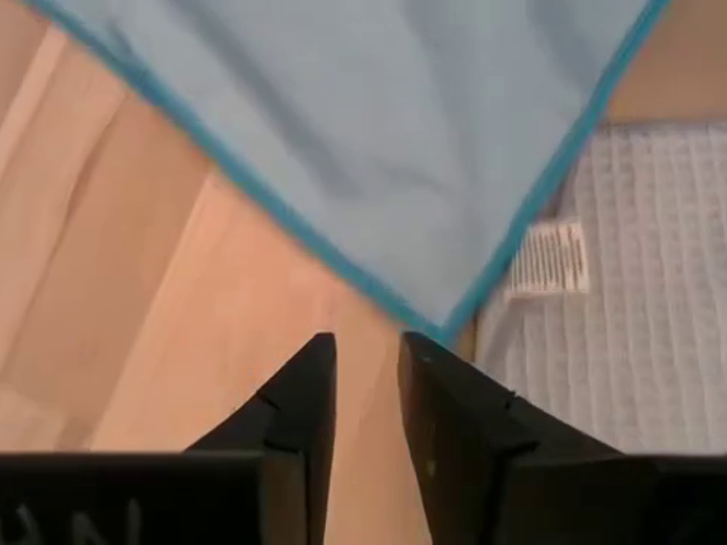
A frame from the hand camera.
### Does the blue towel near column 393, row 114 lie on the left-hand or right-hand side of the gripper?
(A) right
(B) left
(A) right

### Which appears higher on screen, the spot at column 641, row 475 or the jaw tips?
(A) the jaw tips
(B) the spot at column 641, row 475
(A) the jaw tips

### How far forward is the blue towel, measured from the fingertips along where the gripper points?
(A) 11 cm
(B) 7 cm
(A) 11 cm

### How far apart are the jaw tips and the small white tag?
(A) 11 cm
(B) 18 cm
(A) 11 cm

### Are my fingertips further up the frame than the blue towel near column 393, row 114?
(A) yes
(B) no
(B) no

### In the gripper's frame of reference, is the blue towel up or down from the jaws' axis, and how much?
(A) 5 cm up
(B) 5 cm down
(A) 5 cm up

